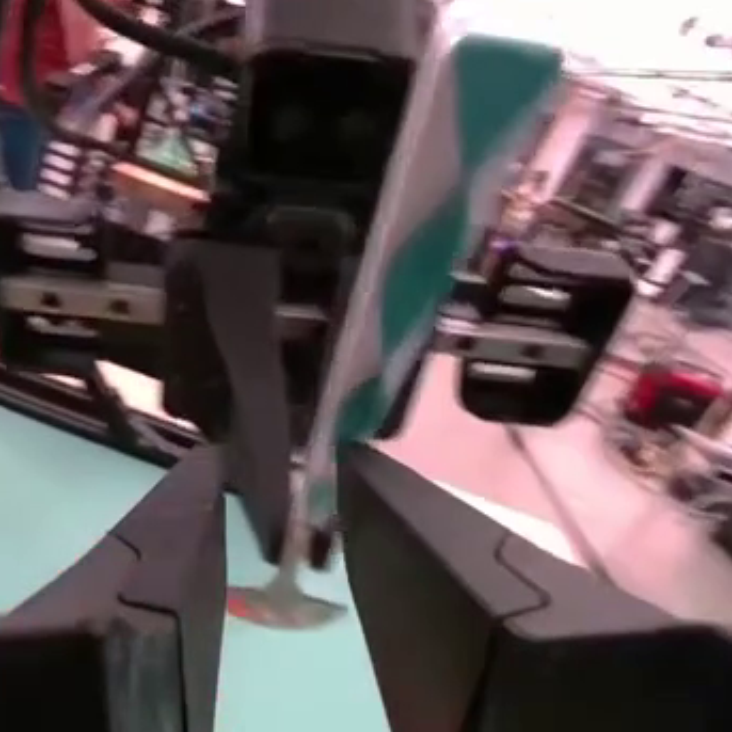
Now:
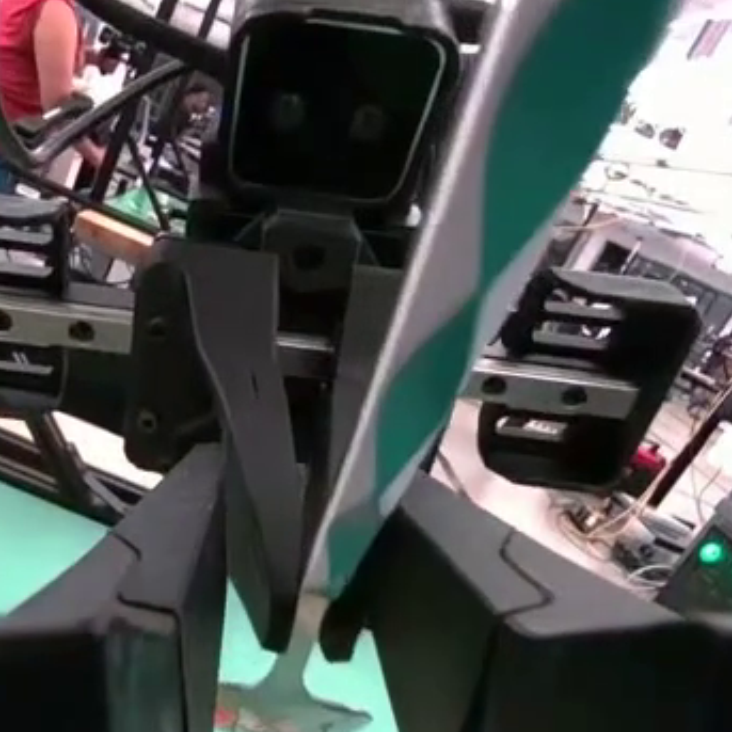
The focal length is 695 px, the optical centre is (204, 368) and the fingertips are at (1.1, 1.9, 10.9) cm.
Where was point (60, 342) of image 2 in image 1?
[102, 315]
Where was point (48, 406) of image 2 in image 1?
[93, 359]
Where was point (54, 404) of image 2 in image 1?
[98, 357]
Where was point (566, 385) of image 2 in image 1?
[525, 343]
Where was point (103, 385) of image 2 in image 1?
[140, 342]
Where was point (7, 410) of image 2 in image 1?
[58, 367]
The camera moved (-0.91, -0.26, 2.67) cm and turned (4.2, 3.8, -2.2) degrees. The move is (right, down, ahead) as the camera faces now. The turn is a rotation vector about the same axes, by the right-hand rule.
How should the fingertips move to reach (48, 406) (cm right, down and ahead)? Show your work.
In image 1: (93, 359)
Lens distortion: small, but the shift is too small to rely on once the turn is undone
Depth by eye ≈ 18.8 cm
Right of the camera = (x - centre x) · depth / focal length = (48 - 204) · 18.8 / 695 = -4.2 cm
Down from the camera = (y - centre y) · depth / focal length = (406 - 368) · 18.8 / 695 = 1.0 cm
From the fingertips = (right, down, depth) - fingertips = (-4.2, 1.0, 18.8) - (1.1, 1.9, 10.9) = (-5.3, -0.9, 7.9) cm
Between the fingers? no
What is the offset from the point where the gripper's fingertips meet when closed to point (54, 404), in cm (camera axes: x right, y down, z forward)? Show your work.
In image 1: (98, 357)
Lens distortion: small
With the camera's turn undone = (98, 357) rotated by (-4.2, -3.8, 2.2) degrees = (50, 403)
Shift in x = 50 - 54 = -4 px, too small to triangulate
Depth by eye ≈ 18.8 cm
Right of the camera = (x - centre x) · depth / focal length = (54 - 204) · 18.8 / 695 = -4.1 cm
Down from the camera = (y - centre y) · depth / focal length = (404 - 368) · 18.8 / 695 = 1.0 cm
From the fingertips = (right, down, depth) - fingertips = (-4.1, 1.0, 18.8) - (1.1, 1.9, 10.9) = (-5.2, -0.9, 7.9) cm
Between the fingers? no
